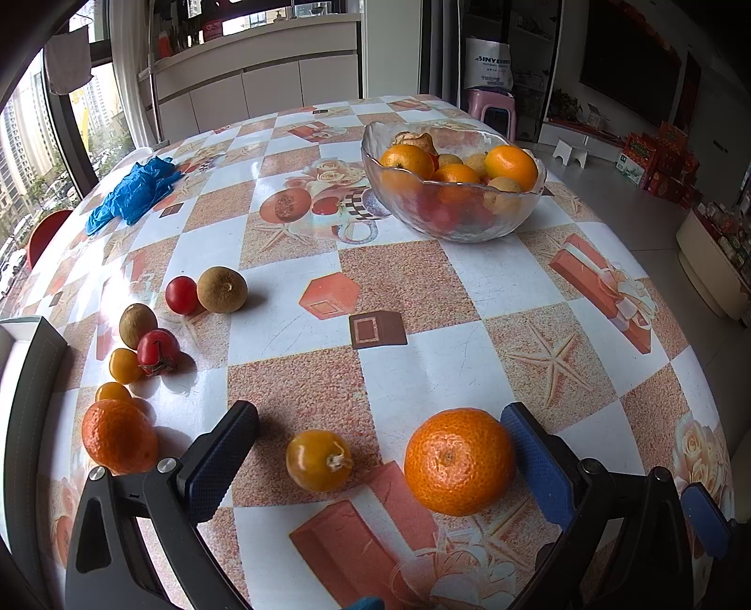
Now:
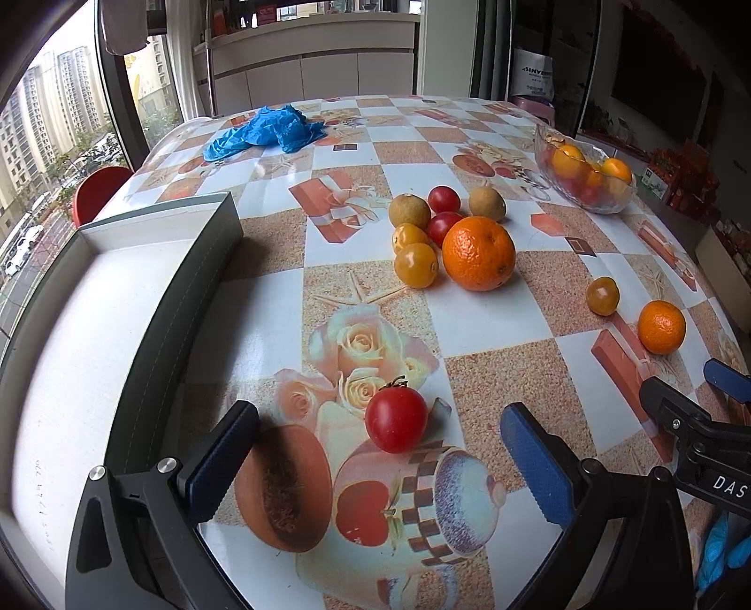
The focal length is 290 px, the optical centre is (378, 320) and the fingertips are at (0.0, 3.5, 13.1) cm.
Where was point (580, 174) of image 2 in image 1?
[421, 193]
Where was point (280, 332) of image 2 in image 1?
[66, 447]
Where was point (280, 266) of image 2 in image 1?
[72, 383]
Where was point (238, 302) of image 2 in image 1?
[55, 414]
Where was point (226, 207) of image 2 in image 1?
[42, 330]
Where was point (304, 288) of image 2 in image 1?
[76, 409]
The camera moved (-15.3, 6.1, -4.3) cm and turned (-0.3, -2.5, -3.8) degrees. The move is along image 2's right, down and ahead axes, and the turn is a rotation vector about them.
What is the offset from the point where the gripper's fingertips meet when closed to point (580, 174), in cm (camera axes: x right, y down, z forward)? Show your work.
Match in image 1: (421, 193)
Lens distortion: too large to triangulate
Depth by eye ≈ 18.6 cm
Right of the camera ≈ 17.8 cm
Down from the camera ≈ -13.0 cm
From the fingertips = (right, down, depth) − fingertips = (17.8, -13.0, 18.6) − (0.0, 3.5, 13.1) = (17.8, -16.5, 5.5) cm
Is that point where the fingertips would close? no
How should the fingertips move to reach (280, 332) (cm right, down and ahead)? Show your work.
Match in image 1: (66, 447)
Lens distortion: too large to triangulate
Depth by eye ≈ 13.6 cm
Right of the camera ≈ -4.8 cm
Down from the camera ≈ 0.6 cm
From the fingertips = (right, down, depth) − fingertips = (-4.8, 0.6, 13.6) − (0.0, 3.5, 13.1) = (-4.8, -2.9, 0.5) cm
Is that point where the fingertips would close? no
